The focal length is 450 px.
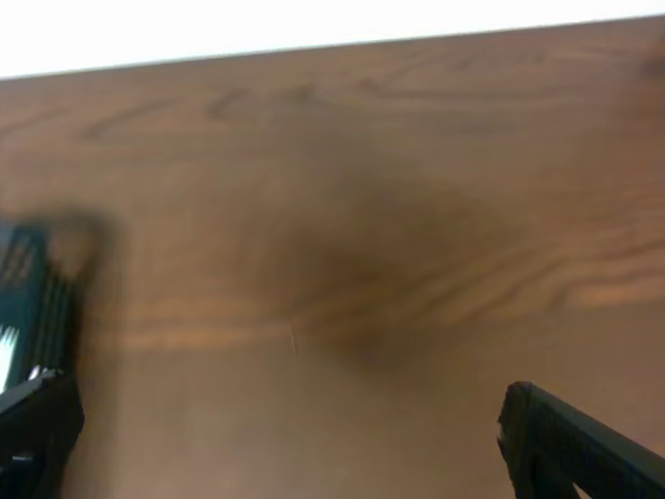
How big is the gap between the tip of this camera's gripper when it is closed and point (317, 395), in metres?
0.252

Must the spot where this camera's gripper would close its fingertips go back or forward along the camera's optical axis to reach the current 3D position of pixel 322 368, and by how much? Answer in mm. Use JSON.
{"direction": "forward", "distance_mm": 252}

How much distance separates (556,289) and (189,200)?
1.084 feet

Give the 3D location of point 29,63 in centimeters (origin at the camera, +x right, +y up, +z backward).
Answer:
(-34.3, 21.2, -47.2)

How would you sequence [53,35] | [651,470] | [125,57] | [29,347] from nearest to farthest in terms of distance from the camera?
[651,470], [29,347], [53,35], [125,57]

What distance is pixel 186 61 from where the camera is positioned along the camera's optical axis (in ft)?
1.666

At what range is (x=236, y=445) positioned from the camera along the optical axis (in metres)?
0.314

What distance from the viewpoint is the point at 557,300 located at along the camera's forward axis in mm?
386

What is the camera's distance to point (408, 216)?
16.45 inches

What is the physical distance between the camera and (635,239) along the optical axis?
0.420 metres

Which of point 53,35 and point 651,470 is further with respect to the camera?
point 53,35

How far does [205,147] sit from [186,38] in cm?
14.1

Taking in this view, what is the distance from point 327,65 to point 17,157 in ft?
1.144

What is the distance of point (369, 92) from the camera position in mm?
496

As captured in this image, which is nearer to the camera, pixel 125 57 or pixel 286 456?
pixel 286 456

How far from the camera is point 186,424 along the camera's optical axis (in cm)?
31.8

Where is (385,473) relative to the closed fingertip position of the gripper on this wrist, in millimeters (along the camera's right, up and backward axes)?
(46, -119, -219)

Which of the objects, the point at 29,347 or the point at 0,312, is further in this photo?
the point at 0,312

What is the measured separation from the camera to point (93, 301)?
35.9 cm

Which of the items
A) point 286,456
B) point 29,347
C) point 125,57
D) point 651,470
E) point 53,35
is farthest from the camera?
point 125,57

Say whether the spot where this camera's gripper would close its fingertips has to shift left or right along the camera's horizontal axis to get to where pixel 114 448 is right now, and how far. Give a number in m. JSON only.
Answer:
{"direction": "left", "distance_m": 0.146}

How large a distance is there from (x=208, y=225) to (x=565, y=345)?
31.1 centimetres

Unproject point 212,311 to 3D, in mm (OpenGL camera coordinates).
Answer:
(-99, -51, -362)

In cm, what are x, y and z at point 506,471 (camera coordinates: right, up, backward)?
(11.8, -15.2, -32.0)

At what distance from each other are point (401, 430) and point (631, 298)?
0.222m

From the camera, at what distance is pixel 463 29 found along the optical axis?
544mm

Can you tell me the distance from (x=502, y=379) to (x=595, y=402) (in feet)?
0.216
